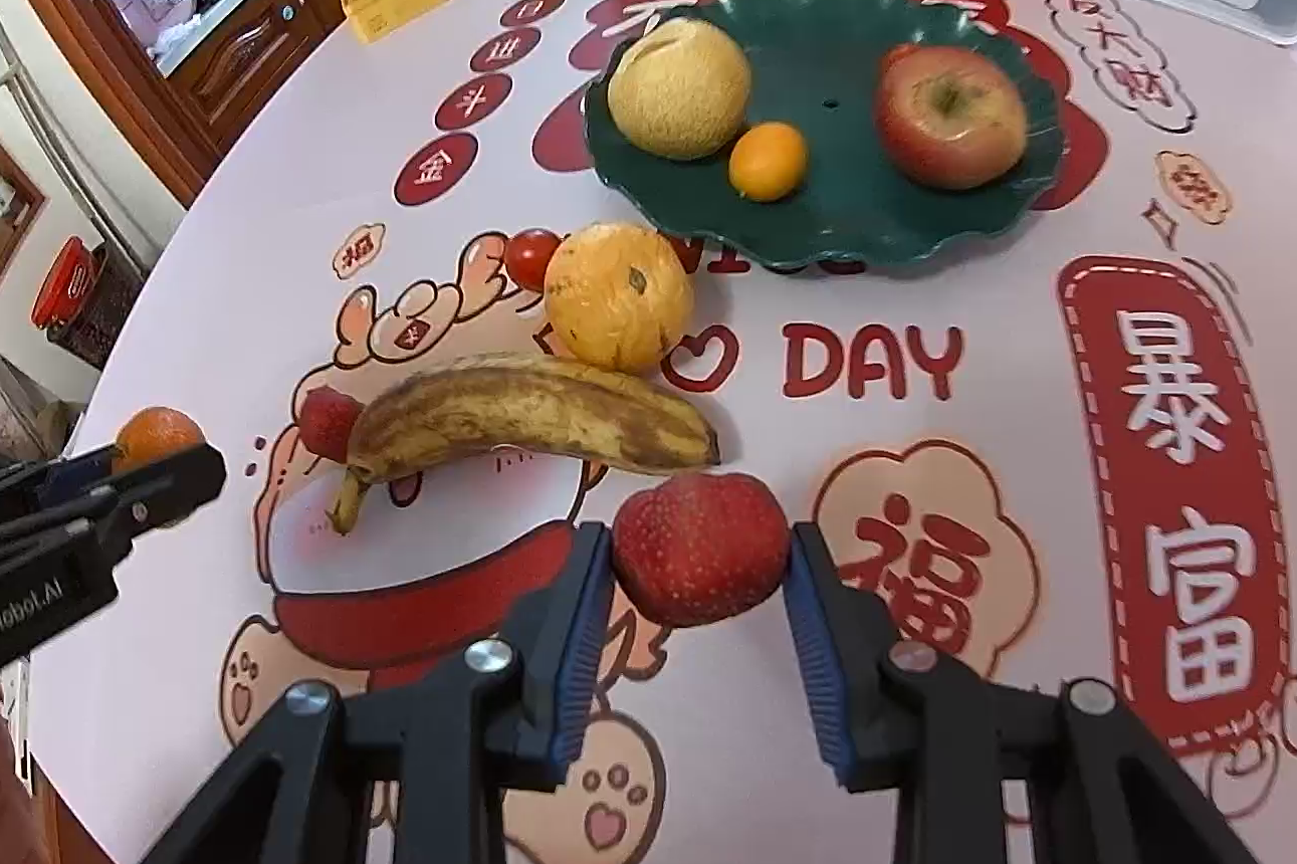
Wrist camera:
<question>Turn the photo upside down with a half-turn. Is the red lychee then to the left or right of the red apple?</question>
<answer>right</answer>
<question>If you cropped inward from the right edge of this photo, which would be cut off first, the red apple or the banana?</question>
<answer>the red apple</answer>
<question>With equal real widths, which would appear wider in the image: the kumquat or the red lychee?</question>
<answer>the red lychee</answer>
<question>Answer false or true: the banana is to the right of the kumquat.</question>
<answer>false</answer>
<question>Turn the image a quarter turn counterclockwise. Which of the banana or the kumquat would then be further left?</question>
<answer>the kumquat</answer>
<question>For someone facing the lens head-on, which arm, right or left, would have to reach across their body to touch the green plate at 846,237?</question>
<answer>right</answer>
